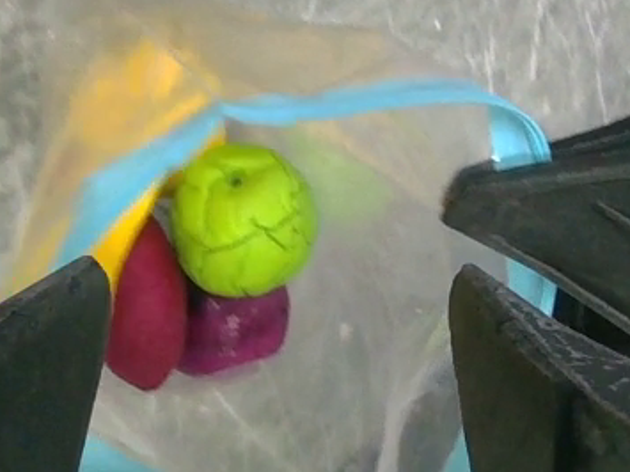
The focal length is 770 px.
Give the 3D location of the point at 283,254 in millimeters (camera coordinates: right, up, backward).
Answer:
(-14, -8, -335)

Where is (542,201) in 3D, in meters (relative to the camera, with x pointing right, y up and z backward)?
(0.055, 0.009, -0.184)

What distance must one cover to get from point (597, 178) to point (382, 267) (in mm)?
329

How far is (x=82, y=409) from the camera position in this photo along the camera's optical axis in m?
0.131

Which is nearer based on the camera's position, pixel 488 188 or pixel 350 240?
pixel 488 188

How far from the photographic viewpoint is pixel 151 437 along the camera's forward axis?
1.391 feet

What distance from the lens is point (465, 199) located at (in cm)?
18.8

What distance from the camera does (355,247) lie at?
0.491 metres

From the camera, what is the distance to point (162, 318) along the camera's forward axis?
0.356 metres

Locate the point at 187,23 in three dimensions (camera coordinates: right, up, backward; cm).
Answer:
(-7.2, 11.9, -42.2)

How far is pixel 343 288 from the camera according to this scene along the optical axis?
1.597 feet

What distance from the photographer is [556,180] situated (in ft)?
0.589

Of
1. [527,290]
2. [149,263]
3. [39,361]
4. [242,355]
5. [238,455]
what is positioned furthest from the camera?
[238,455]

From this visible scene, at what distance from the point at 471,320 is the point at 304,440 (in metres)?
0.368

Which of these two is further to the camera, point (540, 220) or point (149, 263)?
point (149, 263)

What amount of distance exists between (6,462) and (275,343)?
0.291 m

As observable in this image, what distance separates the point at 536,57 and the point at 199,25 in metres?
0.278

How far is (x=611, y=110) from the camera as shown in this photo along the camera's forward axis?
623mm

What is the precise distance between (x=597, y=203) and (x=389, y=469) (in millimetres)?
366

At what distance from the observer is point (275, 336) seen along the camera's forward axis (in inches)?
15.23

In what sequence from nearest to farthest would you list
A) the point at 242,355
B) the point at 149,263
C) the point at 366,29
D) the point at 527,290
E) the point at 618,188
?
the point at 618,188 → the point at 527,290 → the point at 149,263 → the point at 242,355 → the point at 366,29

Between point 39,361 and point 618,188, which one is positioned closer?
point 39,361

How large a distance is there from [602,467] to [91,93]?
0.364 m
